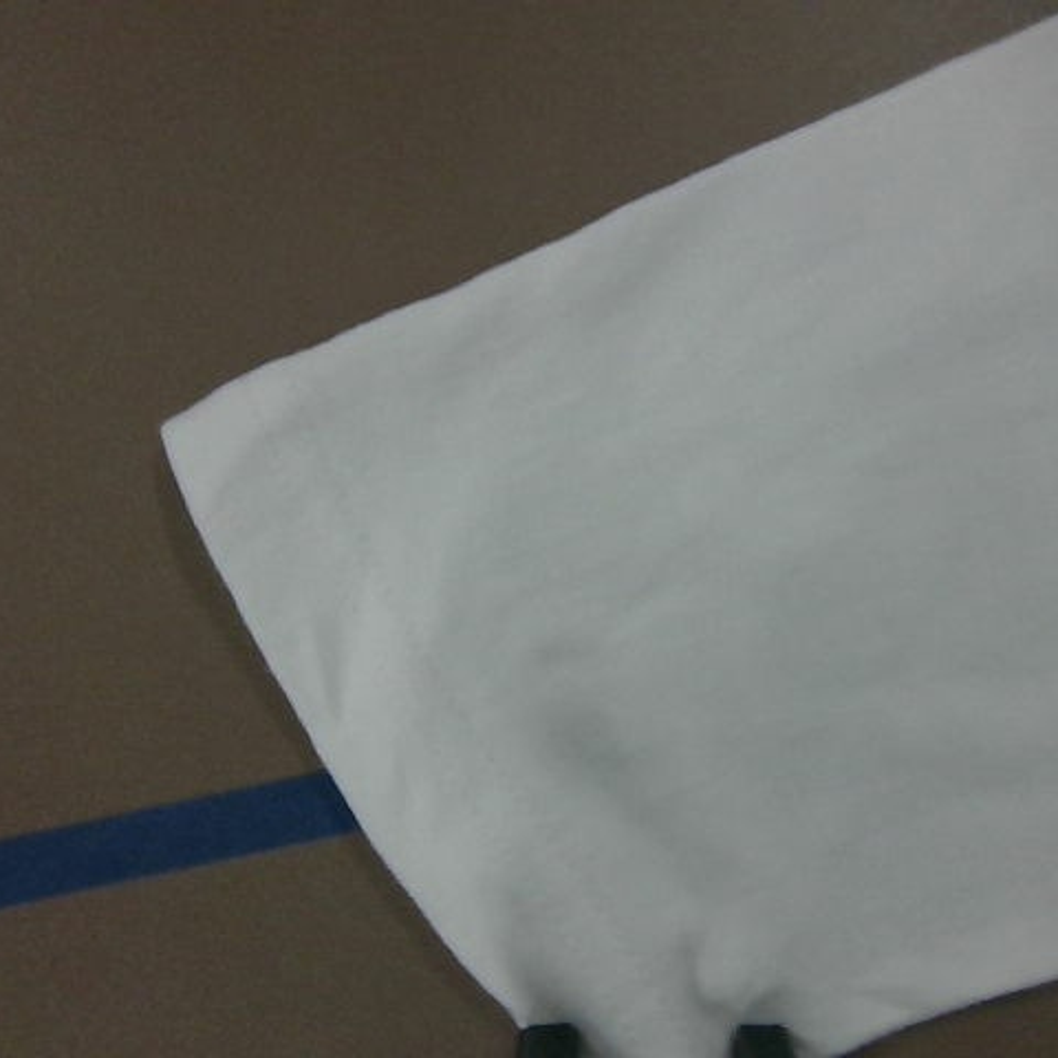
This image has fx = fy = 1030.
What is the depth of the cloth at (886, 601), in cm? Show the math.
Actual size ≈ 14.0 cm
Edges: (700, 172), (1050, 976)
Apparent size = √((1050 - 700)² + (976 - 172)²) = 877 px
Depth = focal length · actual size / apparent size = 1030 · 14.0 / 877 = 16.4 cm
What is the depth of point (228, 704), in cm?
16.1
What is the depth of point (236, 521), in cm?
16.4
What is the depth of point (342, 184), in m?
0.173
